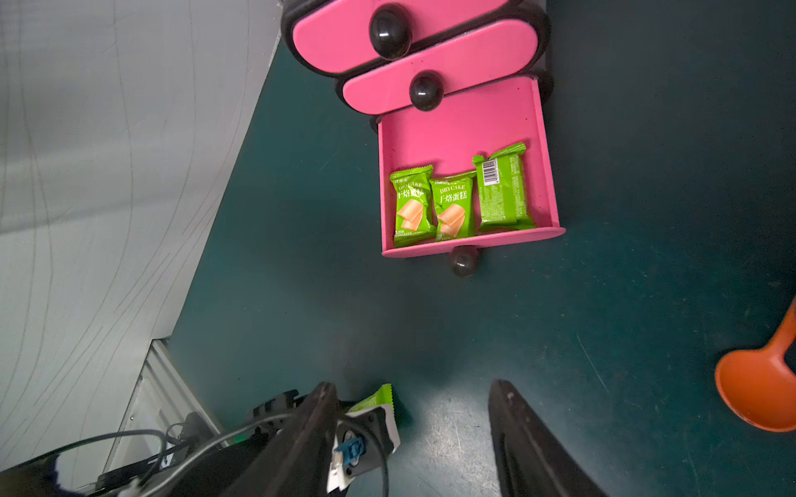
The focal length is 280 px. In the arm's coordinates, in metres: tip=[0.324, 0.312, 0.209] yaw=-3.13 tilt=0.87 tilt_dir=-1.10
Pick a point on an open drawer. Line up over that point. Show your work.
Open drawer: pixel (465, 120)
Spot straight below the gripper: (504, 359)
Offset right in the picture ≈ -0.011 m
Offset up in the picture ≈ 0.220 m
Picture right, in the arm's axes = (cos(yaw), sin(yaw)) = (cos(-3.13), sin(-3.13)) = (-1.000, -0.012)
Picture up, in the arm's axes = (-sin(yaw), cos(yaw)) = (0.012, -1.000)
Move = offset right × picture right + offset up × picture up = -0.011 × (-1.000, -0.012) + 0.220 × (0.012, -1.000) = (0.014, -0.220) m
Goal = tip + move = (0.324, 0.312) + (0.014, -0.220) = (0.338, 0.092) m
Distance to move = √(0.014² + (-0.220)²) = 0.220 m
Lined up before moving (within 0.02 m)? 0.220 ≥ 0.02, so no
